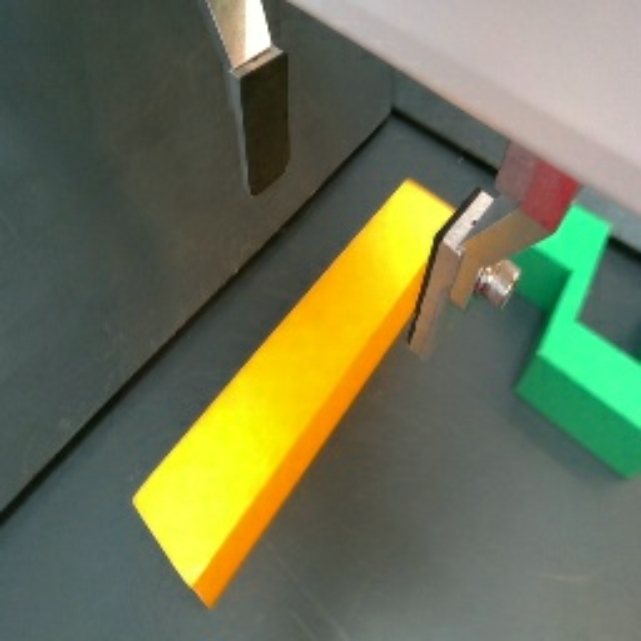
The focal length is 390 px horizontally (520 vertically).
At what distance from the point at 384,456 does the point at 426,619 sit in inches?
2.24

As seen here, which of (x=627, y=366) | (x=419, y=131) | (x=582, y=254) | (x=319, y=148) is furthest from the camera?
(x=419, y=131)

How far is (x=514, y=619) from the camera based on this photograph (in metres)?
0.169

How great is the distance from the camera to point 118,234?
0.205m

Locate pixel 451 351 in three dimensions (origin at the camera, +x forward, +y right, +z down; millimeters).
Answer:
(231, 82, 13)

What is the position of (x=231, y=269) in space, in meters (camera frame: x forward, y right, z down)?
(0.243, -0.050, -0.025)

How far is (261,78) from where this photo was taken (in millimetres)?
125

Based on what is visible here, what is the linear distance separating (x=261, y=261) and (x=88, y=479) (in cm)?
13.6

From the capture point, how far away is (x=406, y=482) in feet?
0.640

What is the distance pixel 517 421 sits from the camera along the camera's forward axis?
21.1cm

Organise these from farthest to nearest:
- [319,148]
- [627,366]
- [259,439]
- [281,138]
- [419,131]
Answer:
[419,131] → [319,148] → [627,366] → [259,439] → [281,138]

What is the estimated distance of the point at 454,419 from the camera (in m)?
0.211

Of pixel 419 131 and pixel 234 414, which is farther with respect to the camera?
pixel 419 131

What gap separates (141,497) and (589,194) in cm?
31.6

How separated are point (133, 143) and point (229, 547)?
162mm

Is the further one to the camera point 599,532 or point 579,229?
point 579,229

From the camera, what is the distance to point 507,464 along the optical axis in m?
0.200

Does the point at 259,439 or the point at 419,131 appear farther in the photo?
the point at 419,131

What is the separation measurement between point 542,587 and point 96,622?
7.72 inches

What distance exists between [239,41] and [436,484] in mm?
169

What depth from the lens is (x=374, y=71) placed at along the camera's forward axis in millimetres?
312

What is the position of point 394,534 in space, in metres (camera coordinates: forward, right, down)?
(0.184, 0.038, 0.075)

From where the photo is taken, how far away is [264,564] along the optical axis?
6.98 inches
